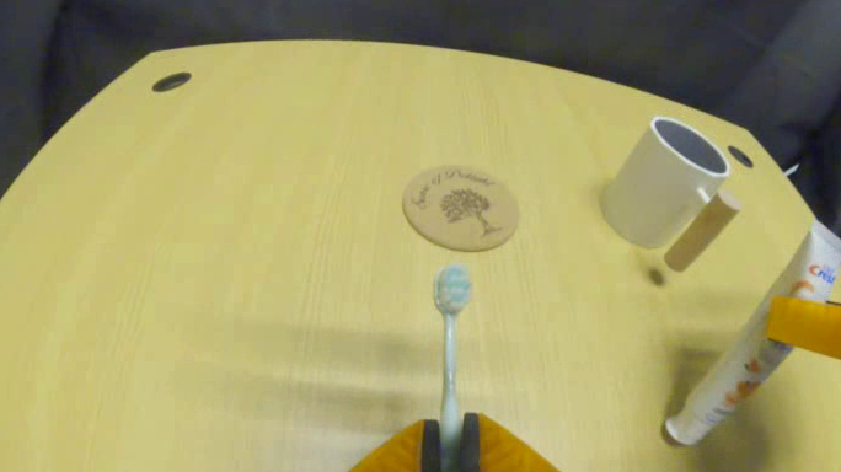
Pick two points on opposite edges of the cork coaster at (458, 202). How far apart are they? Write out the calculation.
Actual size ~ 10.1 cm
Edges: (403, 208), (517, 208)
Size in the image = 517 - 403 = 114 px
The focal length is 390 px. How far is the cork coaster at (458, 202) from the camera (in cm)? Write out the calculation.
Depth = focal length * actual size / size in the image = 390 * 10.1 / 114 = 34.6 cm
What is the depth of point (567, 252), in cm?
33.6
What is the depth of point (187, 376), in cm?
21.4
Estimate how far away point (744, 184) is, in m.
0.481
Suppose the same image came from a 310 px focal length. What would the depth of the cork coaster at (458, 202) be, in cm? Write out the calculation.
Depth = focal length * actual size / size in the image = 310 * 10.1 / 114 = 27.5 cm
